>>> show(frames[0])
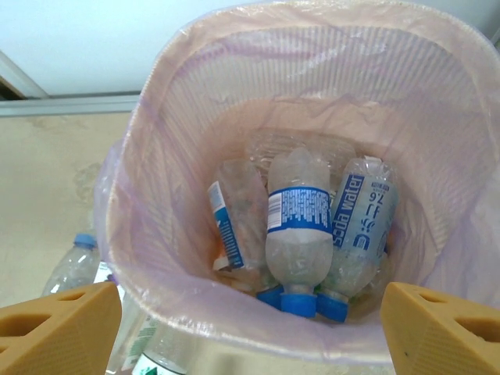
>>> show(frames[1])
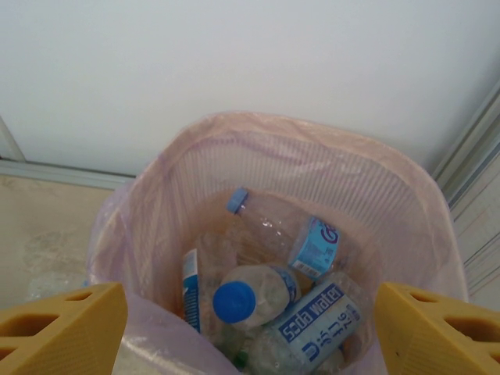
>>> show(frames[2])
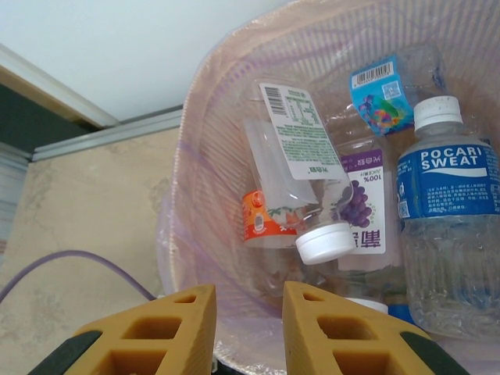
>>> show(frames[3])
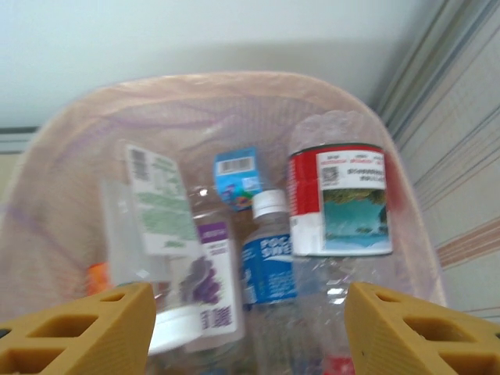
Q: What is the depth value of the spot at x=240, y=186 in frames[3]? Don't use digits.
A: Ten inches
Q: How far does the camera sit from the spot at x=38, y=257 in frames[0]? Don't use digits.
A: Twenty inches
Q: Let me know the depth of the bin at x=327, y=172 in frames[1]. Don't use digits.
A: Thirteen inches
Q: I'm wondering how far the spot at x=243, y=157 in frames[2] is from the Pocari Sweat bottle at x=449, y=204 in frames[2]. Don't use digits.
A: Seven inches
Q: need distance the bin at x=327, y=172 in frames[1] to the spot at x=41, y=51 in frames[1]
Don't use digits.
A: Twenty-two inches
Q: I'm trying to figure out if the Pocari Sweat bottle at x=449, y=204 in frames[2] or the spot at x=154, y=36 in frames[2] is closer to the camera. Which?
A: The Pocari Sweat bottle at x=449, y=204 in frames[2]
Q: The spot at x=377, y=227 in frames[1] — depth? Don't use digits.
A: Thirteen inches
